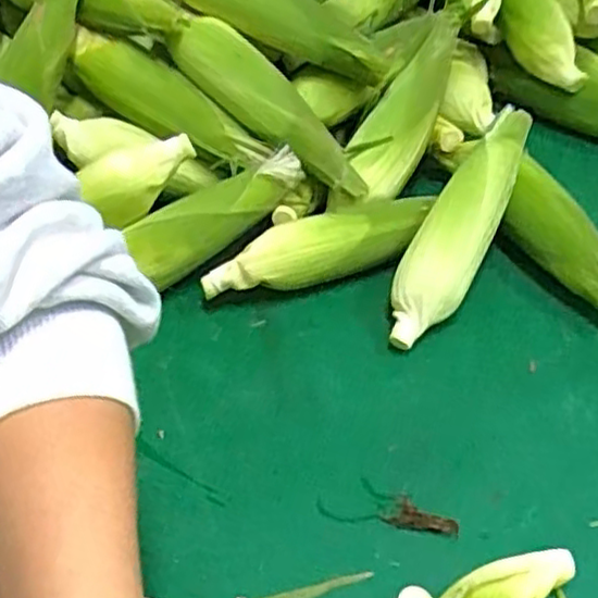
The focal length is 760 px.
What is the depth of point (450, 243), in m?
0.672
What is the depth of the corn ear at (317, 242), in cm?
72.8
